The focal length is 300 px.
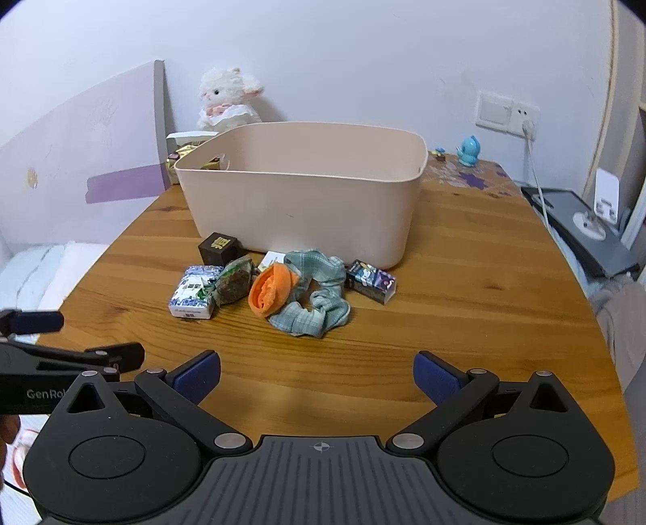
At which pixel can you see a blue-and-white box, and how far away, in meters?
(193, 296), 0.289 meters

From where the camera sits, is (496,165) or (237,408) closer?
(237,408)

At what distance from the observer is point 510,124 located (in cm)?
54.3

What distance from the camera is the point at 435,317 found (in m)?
0.286

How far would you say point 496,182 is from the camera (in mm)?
524

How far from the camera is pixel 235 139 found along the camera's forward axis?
428 mm

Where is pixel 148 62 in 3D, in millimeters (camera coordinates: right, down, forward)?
(-444, -568, 519)

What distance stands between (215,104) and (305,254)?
48.6 centimetres

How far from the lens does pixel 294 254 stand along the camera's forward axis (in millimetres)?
283

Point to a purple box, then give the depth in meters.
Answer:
[372, 281], 0.295 meters

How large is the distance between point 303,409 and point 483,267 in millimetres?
272

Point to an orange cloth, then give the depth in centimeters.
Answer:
(271, 294), 25.6 centimeters

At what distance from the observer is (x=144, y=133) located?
61.5 cm

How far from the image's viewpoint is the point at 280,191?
0.278m

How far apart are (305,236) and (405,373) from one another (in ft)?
0.556

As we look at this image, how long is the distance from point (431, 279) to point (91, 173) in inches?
38.74

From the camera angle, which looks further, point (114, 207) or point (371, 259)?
point (114, 207)

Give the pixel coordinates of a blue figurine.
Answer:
(468, 150)

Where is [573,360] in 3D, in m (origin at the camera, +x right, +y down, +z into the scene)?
(0.266, 0.081, 0.230)

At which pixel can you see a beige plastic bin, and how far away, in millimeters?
(307,202), 279 millimeters

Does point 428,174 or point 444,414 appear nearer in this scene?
point 444,414

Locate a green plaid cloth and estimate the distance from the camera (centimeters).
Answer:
(319,299), 27.6 centimeters

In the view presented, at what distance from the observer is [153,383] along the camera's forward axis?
0.078 m
